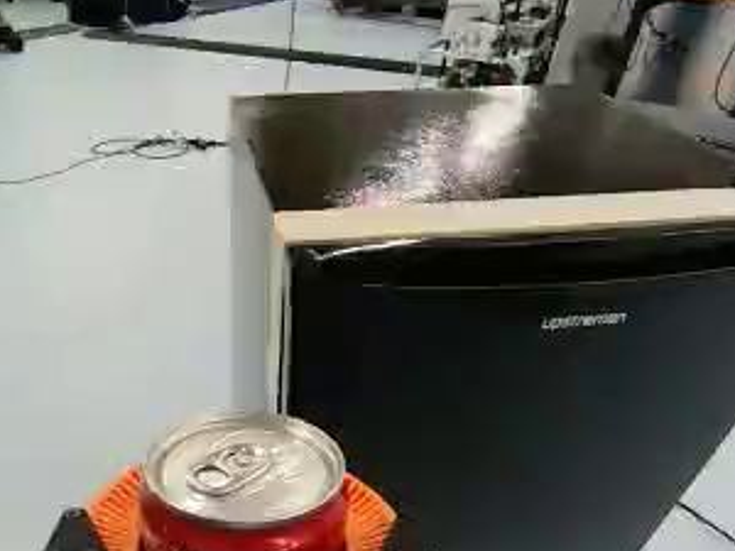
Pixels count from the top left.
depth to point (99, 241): 198 cm.
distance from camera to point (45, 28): 499 cm.
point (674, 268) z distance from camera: 53 cm.
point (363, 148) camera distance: 64 cm.
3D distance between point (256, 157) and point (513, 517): 46 cm.
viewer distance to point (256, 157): 59 cm.
